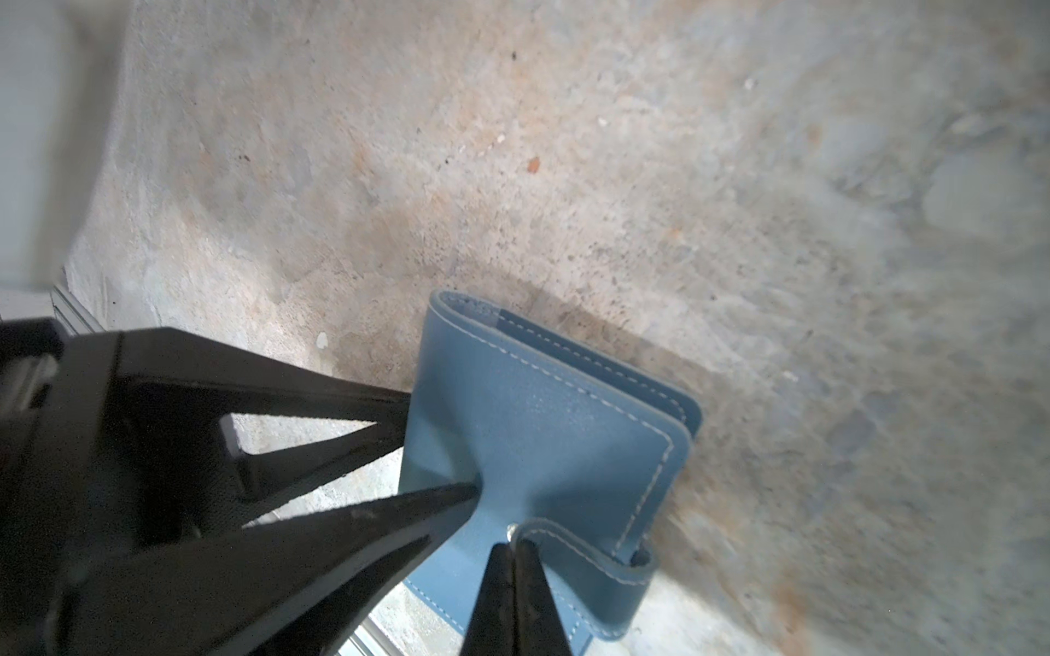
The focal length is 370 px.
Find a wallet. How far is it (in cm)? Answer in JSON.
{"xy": [537, 420], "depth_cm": 9.3}
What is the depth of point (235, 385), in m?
0.093
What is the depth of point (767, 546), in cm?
8.6
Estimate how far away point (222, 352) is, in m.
0.098
